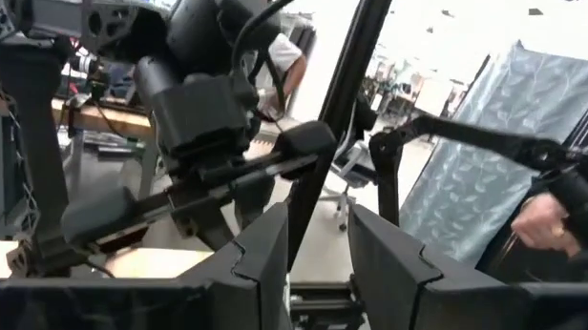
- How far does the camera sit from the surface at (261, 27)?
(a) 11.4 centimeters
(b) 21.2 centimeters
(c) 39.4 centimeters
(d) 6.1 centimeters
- (b)
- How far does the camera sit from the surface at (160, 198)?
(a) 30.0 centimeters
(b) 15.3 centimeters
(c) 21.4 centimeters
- (c)
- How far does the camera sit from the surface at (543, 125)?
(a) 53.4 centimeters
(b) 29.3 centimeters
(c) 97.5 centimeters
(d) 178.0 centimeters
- (d)
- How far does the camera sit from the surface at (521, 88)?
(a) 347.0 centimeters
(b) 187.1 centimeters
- (b)
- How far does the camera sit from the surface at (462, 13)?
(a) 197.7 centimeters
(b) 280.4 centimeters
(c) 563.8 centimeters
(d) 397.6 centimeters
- (d)
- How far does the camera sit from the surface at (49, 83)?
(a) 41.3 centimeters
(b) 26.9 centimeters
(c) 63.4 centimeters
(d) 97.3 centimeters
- (a)
